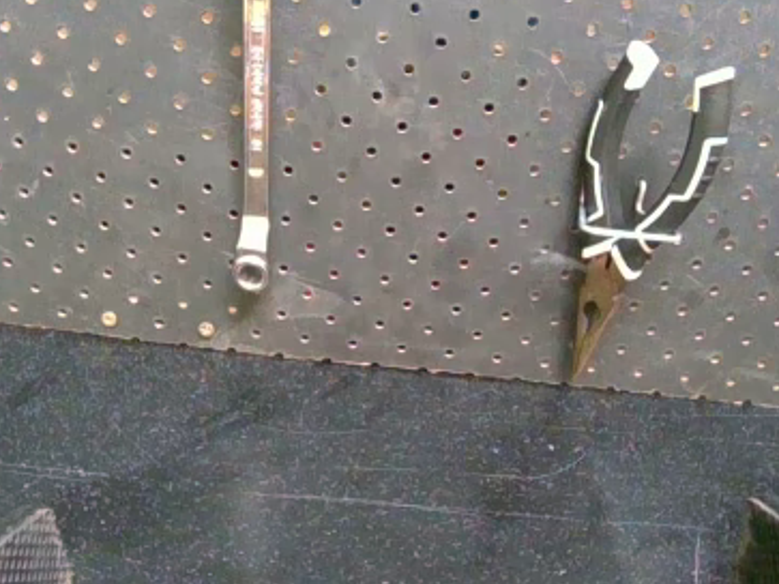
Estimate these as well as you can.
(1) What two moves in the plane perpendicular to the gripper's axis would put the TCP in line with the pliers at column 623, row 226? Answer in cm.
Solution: right 9.7 and down 4.5
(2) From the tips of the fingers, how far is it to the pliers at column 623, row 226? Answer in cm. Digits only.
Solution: 26.3
